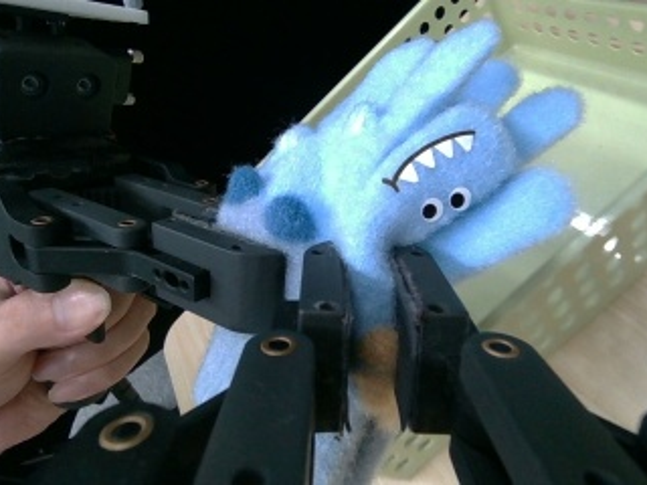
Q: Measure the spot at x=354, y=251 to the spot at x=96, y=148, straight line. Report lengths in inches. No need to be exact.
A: 5 in
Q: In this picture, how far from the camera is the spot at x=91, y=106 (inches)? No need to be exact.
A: 7 in
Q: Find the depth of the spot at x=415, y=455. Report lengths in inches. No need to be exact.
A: 8 in
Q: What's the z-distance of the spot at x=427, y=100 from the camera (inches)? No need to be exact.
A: 4 in
